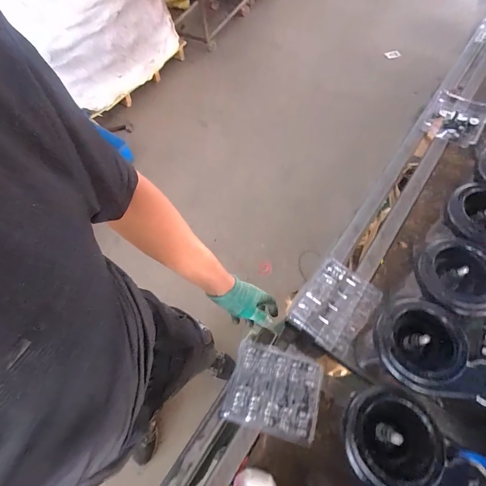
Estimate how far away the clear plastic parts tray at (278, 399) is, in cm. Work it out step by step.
Endpoints: (228, 382), (318, 410)
Physical span ≈ 17.7 cm
Span in the image = √((318 - 228)² + (410 - 382)²) = 94 px
Focal length ≈ 280 px
Depth = focal length · physical span / span in the image = 280 · 17.7 / 94 = 52.7 cm
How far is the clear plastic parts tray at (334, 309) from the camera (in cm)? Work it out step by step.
Endpoints: (360, 277), (315, 342)
Physical span ≈ 16.7 cm
Span in the image = √((360 - 315)² + (342 - 277)²) = 79 px
Depth = focal length · physical span / span in the image = 280 · 16.7 / 79 = 59.2 cm
